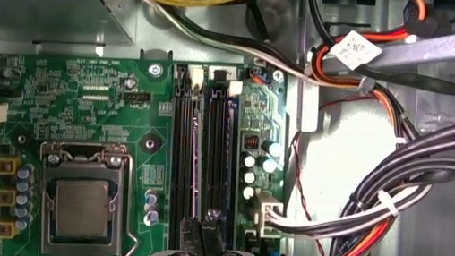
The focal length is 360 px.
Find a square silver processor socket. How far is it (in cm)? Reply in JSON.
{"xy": [82, 200], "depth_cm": 20.2}
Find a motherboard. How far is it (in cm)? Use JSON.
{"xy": [42, 166], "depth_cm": 20.6}
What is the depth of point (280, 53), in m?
0.204
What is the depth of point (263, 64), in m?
0.209
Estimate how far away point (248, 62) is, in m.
0.215
